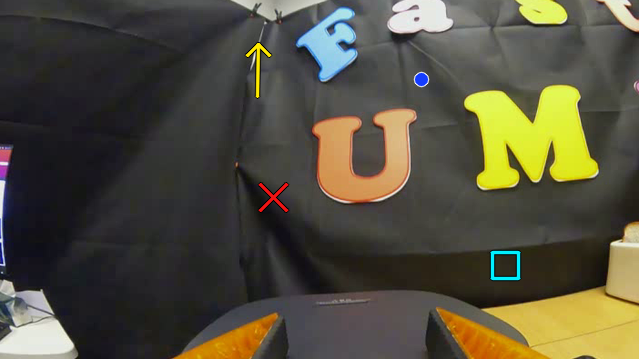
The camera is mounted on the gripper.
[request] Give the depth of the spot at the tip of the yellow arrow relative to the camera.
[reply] 114.2 cm
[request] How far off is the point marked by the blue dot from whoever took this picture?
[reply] 79.9 cm
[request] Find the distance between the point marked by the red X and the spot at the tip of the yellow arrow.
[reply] 79.6 cm
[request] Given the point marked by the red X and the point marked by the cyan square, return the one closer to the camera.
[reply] the point marked by the cyan square
